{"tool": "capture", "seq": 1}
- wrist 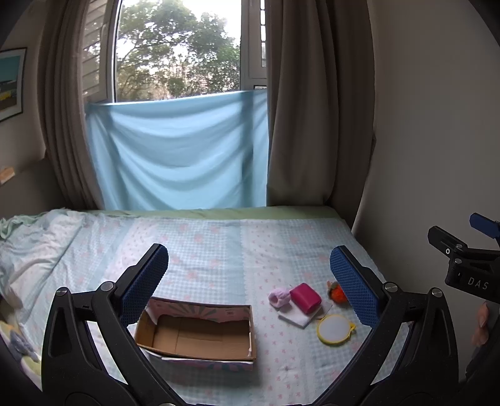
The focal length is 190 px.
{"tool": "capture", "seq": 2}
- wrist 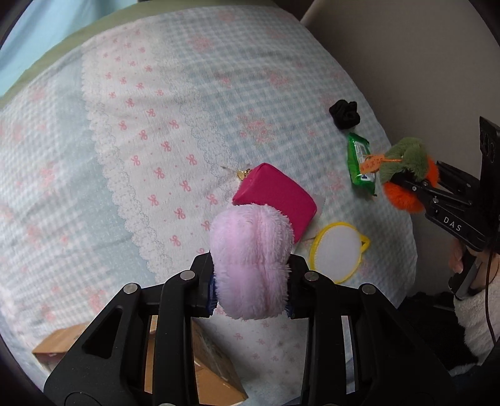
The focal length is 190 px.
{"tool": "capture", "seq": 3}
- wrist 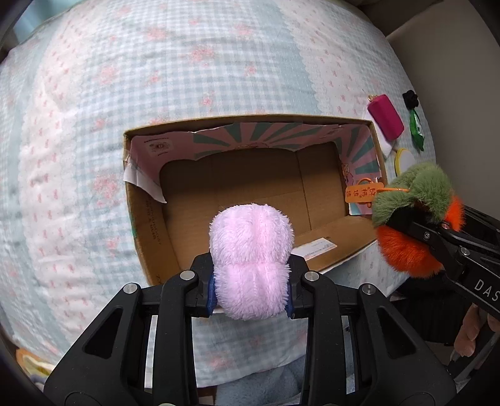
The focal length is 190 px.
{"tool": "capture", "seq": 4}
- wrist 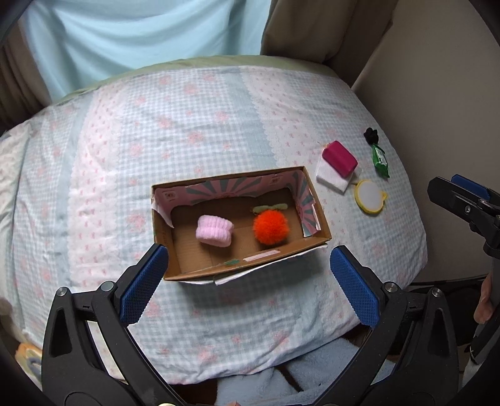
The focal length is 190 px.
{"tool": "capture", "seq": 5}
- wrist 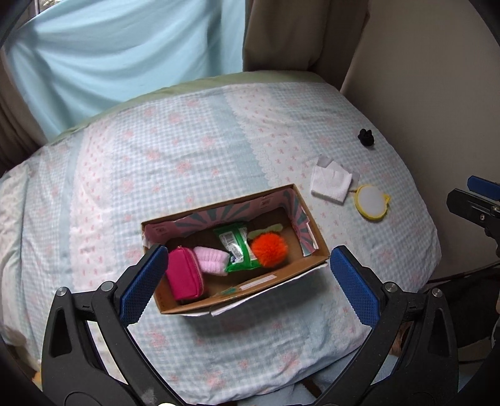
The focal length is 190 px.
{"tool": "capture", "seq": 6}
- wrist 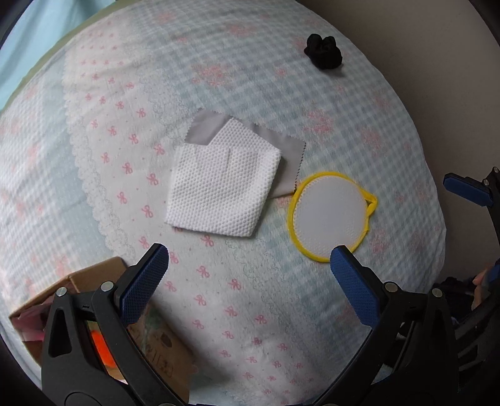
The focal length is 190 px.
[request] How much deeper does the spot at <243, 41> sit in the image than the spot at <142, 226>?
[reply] 0.040m.
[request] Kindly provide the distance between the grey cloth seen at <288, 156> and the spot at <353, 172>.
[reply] 0.098m.
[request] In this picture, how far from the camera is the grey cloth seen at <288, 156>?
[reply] 0.229m.
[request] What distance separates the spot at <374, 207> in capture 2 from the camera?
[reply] 0.342m.
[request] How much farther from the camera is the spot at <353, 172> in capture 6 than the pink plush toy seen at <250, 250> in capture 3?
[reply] 0.157m.
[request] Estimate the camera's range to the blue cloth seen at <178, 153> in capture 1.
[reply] 1.116m.
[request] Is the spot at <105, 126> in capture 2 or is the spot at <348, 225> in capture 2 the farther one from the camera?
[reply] The spot at <348, 225> in capture 2.
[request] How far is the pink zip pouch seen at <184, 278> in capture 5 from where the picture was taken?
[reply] 0.318m.
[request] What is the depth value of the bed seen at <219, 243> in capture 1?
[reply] 0.816m.
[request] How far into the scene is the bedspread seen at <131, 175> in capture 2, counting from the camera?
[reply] 0.227m.
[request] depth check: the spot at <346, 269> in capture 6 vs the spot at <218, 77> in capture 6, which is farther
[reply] The spot at <218, 77> in capture 6.
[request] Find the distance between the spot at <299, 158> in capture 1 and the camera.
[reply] 0.951m.
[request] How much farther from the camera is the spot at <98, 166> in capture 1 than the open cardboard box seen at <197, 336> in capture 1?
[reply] 0.615m.
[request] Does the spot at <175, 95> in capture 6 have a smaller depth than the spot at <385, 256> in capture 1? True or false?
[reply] True.
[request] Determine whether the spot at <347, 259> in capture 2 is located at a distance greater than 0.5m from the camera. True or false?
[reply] False.
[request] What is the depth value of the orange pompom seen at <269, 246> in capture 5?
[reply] 0.366m.
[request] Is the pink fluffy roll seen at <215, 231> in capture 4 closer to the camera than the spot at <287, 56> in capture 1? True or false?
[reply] True.
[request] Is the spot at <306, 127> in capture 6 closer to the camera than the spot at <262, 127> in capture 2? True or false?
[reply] True.
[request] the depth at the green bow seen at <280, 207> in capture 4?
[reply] 0.410m.
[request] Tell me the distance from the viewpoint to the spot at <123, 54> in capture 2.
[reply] 0.224m.
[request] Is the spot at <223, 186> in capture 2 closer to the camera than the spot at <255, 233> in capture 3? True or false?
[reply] False.
